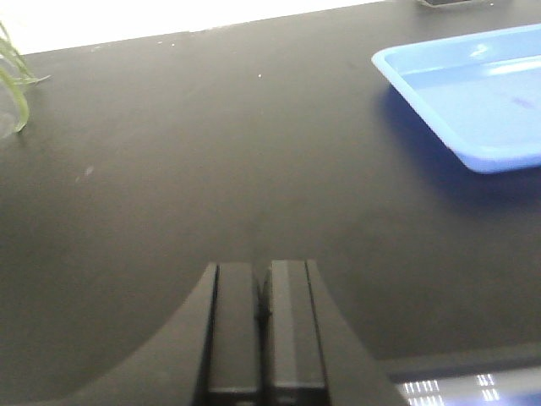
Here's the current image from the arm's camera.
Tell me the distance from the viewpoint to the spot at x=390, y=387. 6.7 centimetres.
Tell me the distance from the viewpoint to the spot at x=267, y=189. 36.7 centimetres.
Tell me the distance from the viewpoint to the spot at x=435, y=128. 35.4 centimetres.
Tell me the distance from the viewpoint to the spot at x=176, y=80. 61.4 centimetres.
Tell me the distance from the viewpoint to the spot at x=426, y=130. 40.6 centimetres.
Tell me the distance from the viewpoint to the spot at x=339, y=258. 29.0 centimetres.
